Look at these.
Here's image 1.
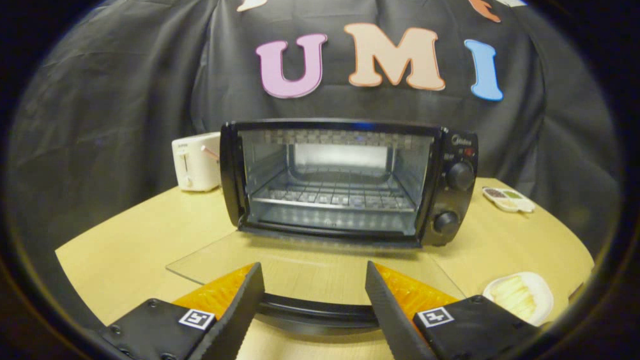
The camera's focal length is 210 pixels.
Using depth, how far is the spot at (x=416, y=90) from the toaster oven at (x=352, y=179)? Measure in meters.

I get 0.474 m.

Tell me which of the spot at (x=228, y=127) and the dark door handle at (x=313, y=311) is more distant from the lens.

Probably the spot at (x=228, y=127).

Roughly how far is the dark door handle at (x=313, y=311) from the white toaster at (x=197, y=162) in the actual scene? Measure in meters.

It's about 0.489 m.

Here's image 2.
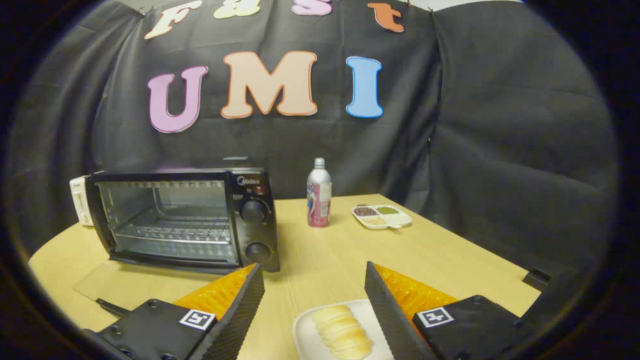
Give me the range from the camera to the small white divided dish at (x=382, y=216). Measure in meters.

Approximately 0.585 m.

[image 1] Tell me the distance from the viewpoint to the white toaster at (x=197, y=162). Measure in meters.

The depth is 0.464 m.

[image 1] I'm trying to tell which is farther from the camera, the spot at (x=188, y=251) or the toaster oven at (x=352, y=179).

The toaster oven at (x=352, y=179) is further away.

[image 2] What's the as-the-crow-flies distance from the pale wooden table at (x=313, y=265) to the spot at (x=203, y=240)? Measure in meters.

roughly 0.217 m

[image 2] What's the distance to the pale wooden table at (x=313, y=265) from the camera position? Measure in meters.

The pale wooden table at (x=313, y=265) sits about 0.371 m away.

